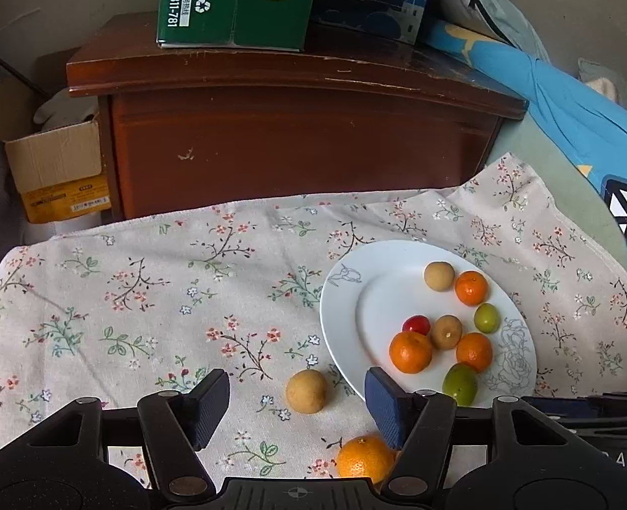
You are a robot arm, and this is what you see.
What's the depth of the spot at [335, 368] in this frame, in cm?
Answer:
Approximately 26.3cm.
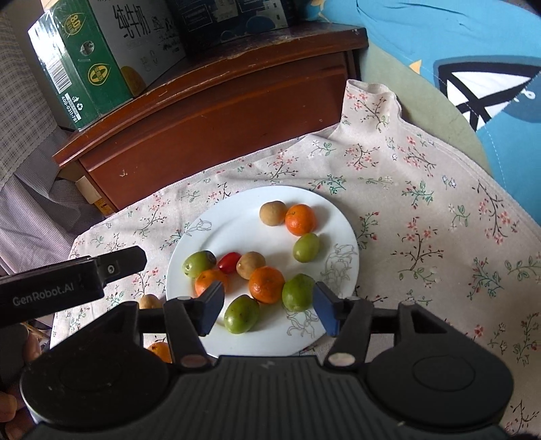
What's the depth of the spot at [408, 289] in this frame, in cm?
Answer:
Approximately 19.4cm.
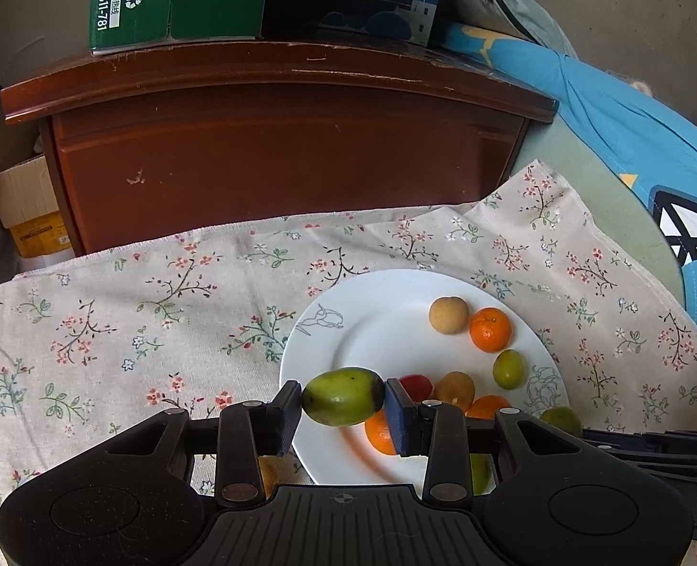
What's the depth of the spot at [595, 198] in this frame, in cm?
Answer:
Approximately 28.8cm.
